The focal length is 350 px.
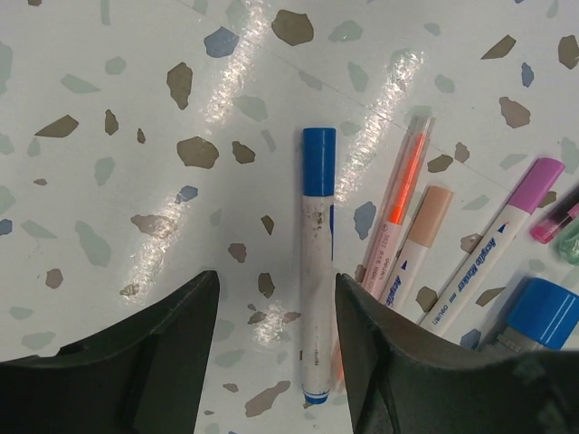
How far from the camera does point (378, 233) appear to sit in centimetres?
18.1

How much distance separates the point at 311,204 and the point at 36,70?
0.432ft

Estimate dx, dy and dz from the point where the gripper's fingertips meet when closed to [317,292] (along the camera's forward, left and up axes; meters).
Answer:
(0.028, -0.019, -0.012)

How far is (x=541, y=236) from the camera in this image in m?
0.190

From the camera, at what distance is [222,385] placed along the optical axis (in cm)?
19.3

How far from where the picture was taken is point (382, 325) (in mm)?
88

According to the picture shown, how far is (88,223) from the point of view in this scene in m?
0.165

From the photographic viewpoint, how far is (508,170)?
18.6 centimetres

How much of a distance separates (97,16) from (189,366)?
14.6 cm

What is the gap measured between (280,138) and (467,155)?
97 mm

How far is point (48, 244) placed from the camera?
0.165m

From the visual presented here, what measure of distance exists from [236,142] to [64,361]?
12.4 cm

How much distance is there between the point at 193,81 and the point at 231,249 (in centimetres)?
8.0

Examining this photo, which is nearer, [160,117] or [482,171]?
[160,117]

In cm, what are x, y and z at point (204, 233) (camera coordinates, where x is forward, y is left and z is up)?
(17.3, 4.4, -0.7)

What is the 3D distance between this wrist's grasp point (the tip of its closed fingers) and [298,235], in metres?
0.037

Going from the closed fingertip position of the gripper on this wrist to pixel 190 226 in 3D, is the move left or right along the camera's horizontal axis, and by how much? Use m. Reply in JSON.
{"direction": "left", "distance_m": 0.043}

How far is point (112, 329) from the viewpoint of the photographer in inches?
3.35

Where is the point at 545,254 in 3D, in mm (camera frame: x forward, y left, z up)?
(200, -144, -20)

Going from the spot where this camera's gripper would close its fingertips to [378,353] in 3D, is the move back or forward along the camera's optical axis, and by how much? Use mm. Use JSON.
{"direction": "back", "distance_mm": 74}

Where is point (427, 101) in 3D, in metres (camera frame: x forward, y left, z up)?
(0.173, -0.065, 0.058)

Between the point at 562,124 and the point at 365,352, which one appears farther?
the point at 562,124

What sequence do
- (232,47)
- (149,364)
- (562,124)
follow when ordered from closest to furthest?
(149,364), (232,47), (562,124)

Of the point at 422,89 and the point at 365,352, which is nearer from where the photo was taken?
the point at 365,352

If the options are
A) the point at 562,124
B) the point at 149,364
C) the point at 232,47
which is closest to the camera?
the point at 149,364

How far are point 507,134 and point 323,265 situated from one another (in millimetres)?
118

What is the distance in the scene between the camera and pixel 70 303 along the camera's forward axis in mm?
172
